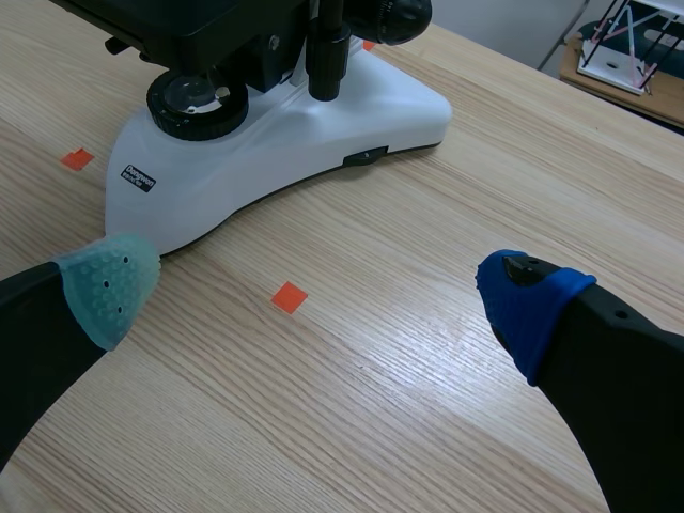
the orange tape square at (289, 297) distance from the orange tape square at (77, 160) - 214 mm
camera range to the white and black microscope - 291 mm
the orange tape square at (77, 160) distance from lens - 340 mm
